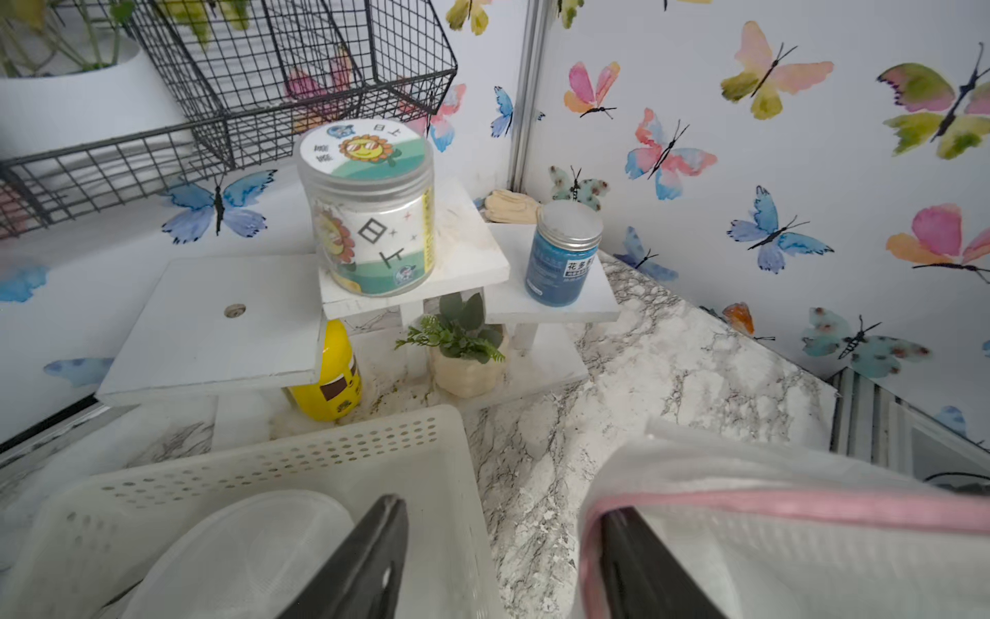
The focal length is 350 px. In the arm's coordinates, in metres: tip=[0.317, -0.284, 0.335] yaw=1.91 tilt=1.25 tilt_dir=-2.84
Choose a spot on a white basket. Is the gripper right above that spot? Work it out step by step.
White basket: at (266, 462)
Where the gripper would land: below the image
Gap right in the image ≈ -0.195 m
Gap up in the image ≈ 0.106 m
Image right, in the arm's axes = (cos(yaw), sin(yaw)) = (cos(1.91), sin(1.91)) = (-0.333, 0.943)
Image up, in the arm's axes = (-sin(yaw), cos(yaw)) = (-0.943, -0.333)
Move = gap right · image right + gap up · image up = -0.195 · (-0.333, 0.943) + 0.106 · (-0.943, -0.333) = (-0.035, -0.219) m
Target = tip + move = (0.317, -0.284) + (-0.035, -0.219) = (0.282, -0.503) m
Length of the move = √((-0.035)² + (-0.219)²) = 0.222 m
Lined up (within 0.02 m)? 0.222 ≥ 0.02, so no
